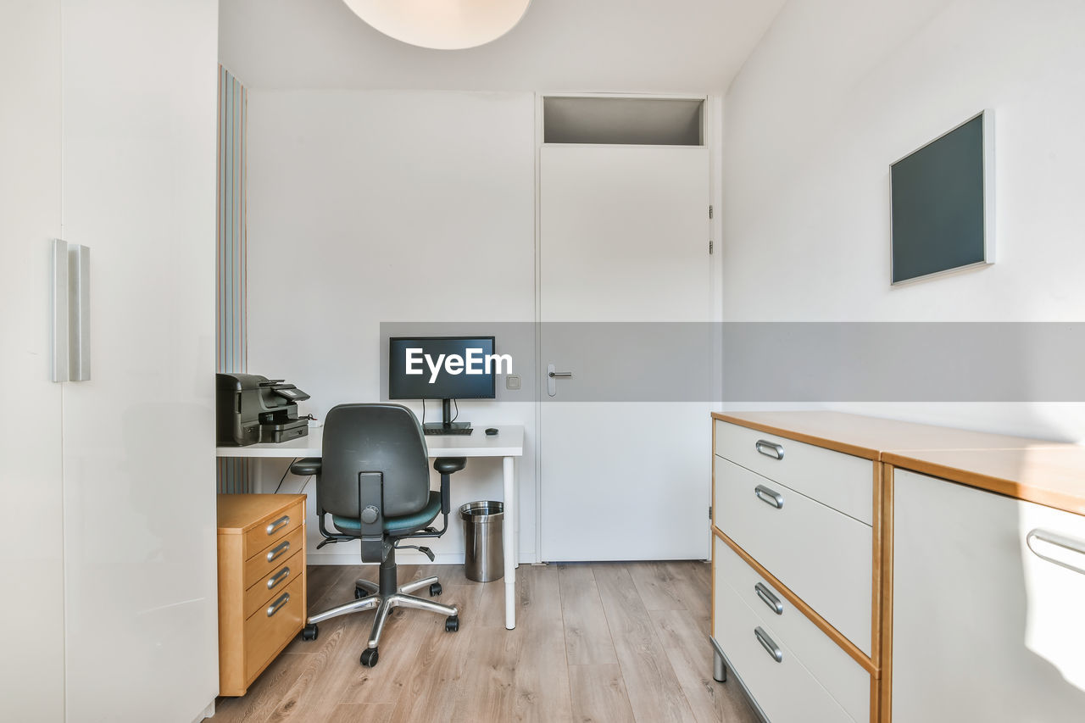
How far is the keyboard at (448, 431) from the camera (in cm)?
240.6
